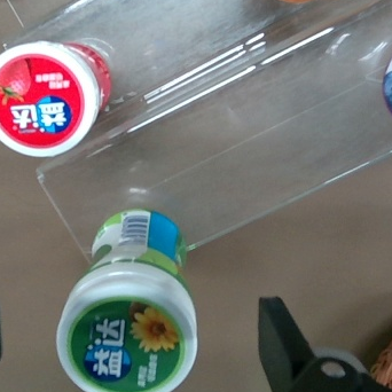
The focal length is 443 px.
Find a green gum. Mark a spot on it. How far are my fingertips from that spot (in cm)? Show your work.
Where the fingertips would meet: at (133, 302), depth ≈ 15.5 cm
Green gum: at (129, 331), depth ≈ 16.6 cm
Forward = object depth - fingertip depth = 16.6 - 15.5 = 1.1 cm
Right of the fingertips ≈ -0.2 cm
Down from the fingertips ≈ 1.5 cm
Total distance = sqrt(forward^2 + right^2 + down^2) = sqrt(1.1^2 + (-0.2)^2 + 1.5^2) = 1.9 cm
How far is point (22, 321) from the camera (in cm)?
43.5
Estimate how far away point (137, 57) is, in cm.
36.9
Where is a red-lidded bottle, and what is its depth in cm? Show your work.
Location: (39, 96)
Edge pixels: (43, 41), (43, 156)
Span in the image = 156 - 41 = 115 px
Physical span ≈ 5.4 cm
Distance = focal length * physical span / span in the image = 443 * 5.4 / 115 = 20.8 cm
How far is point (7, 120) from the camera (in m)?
0.21
